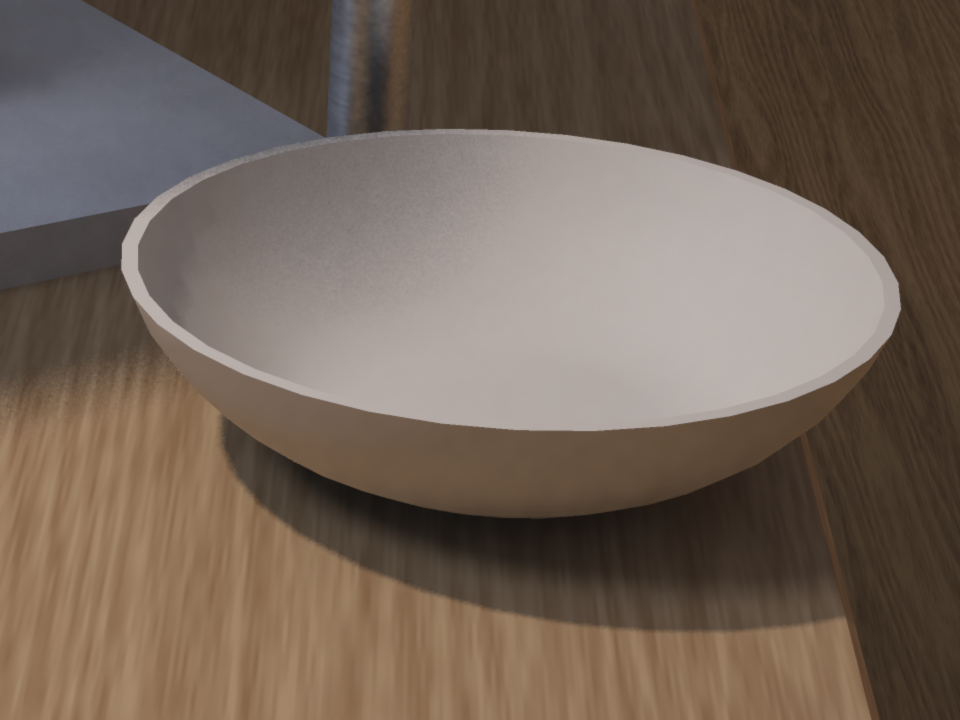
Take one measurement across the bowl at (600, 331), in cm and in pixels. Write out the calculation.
Physical size ≈ 13.4 cm
Edges: (132, 293), (878, 354)
Apparent size = √((878 - 132)² + (354 - 293)²) = 748 px
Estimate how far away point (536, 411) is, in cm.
60.8
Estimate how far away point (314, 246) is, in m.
0.639
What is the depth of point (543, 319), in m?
0.643
